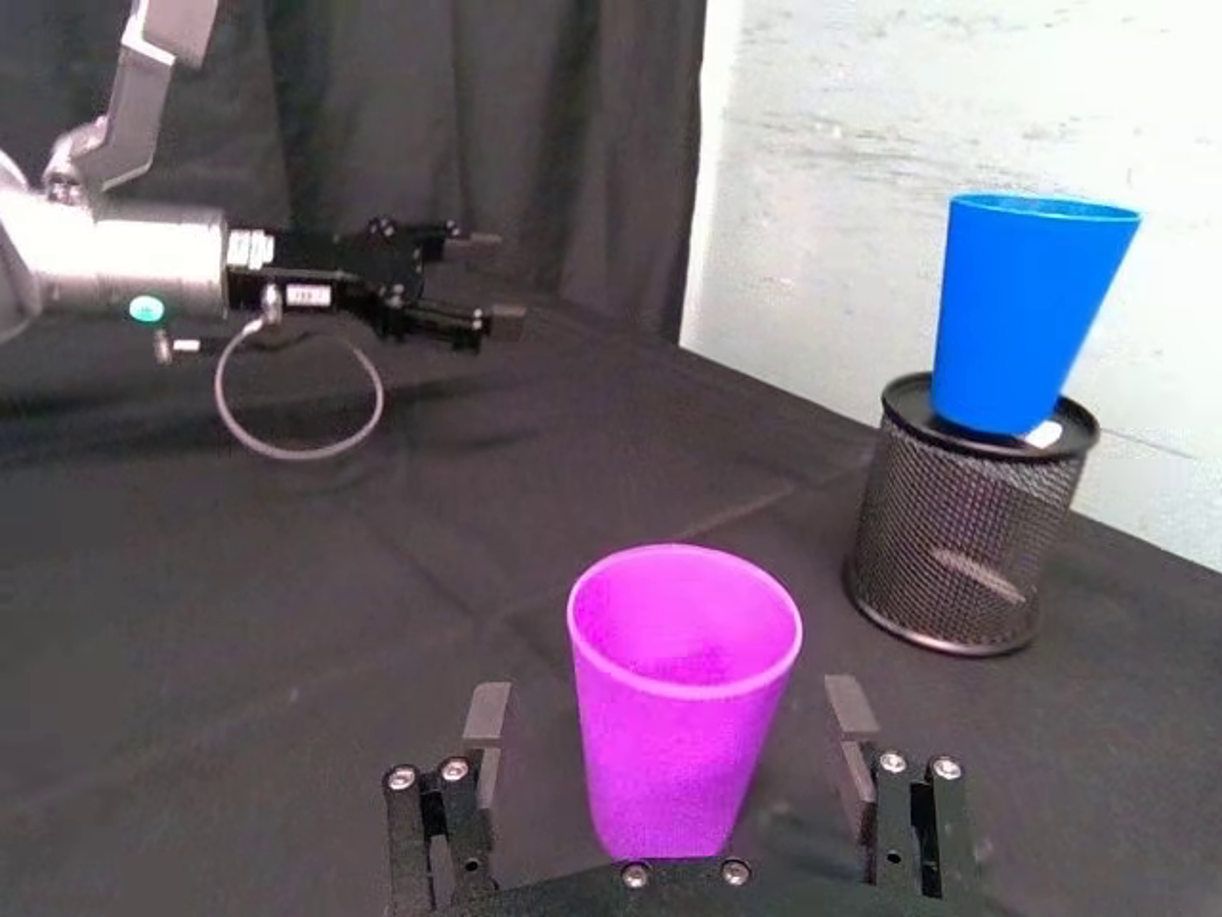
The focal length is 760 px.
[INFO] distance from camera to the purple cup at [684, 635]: 24.6 cm
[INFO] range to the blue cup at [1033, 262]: 25.2 cm
